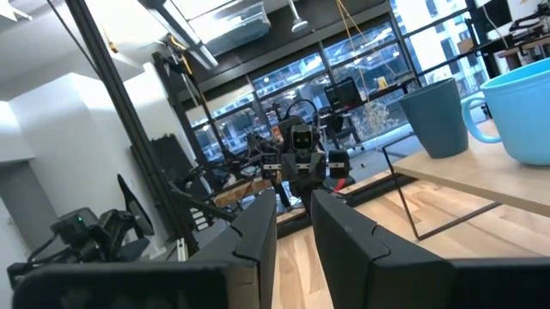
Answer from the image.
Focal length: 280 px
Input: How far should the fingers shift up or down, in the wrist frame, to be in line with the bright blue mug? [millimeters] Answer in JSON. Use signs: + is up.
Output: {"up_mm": 20}
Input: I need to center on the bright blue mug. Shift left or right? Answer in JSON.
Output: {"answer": "right"}
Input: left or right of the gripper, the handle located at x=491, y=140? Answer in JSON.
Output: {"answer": "right"}
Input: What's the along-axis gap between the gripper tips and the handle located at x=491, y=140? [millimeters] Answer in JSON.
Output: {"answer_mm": 216}
